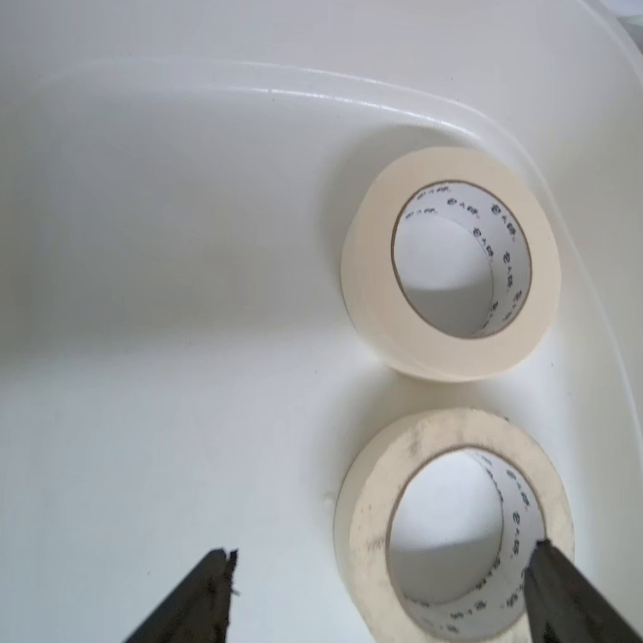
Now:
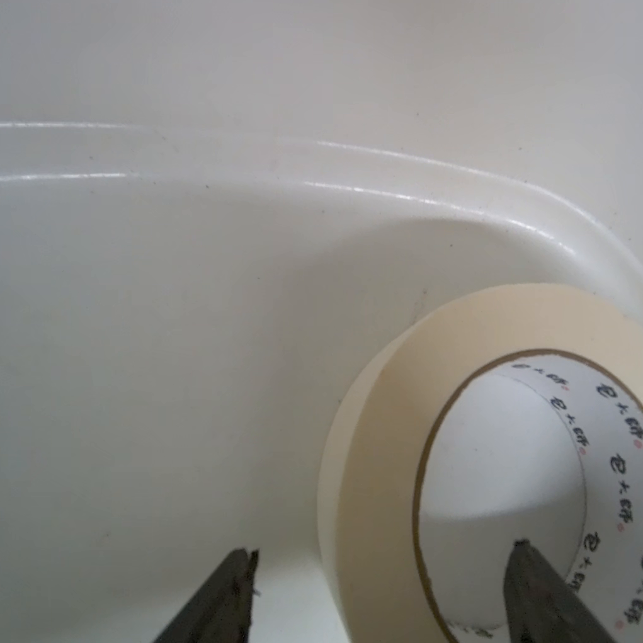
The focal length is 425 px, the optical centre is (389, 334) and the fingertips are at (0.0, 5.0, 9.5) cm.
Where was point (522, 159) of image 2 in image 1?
[451, 84]
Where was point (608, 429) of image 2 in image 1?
[499, 235]
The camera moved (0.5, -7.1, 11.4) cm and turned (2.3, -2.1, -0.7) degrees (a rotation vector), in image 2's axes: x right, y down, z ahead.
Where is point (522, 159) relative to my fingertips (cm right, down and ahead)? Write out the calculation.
In image 1: (451, 84)
Lens distortion: small
Without the rotation = (451, 84) rotated by (-2.3, 2.1, 0.7) degrees = (468, 106)
Disparity in x = 468 - 522 = -54 px
Pixels from centre = 468 - 389 = 79 px
Depth = (focal length * move right - pixels from centre * move ahead) / disparity = (425 * 0.5 - 79 * 11.4) / (-54) = (212.5 - 900.6) / (-54) = -688.1 / (-54) = 12.7 cm
Right of the camera: about 4.0 cm
Down from the camera: about -4.9 cm
Offset = (right, down, depth) - fingertips = (4.0, -4.9, 12.7) - (0.0, 5.0, 9.5) = (4.0, -9.9, 3.2) cm
Between the fingers? no
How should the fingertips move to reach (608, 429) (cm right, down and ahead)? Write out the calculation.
In image 1: (499, 235)
Lens distortion: small, but non-square pixels can throw off triangulation
Estimated depth: about 13.8 cm
Right of the camera: about 7.1 cm
Down from the camera: about 2.9 cm
Offset = (right, down, depth) - fingertips = (7.1, 2.9, 13.8) - (0.0, 5.0, 9.5) = (7.1, -2.1, 4.3) cm
Between the fingers? no
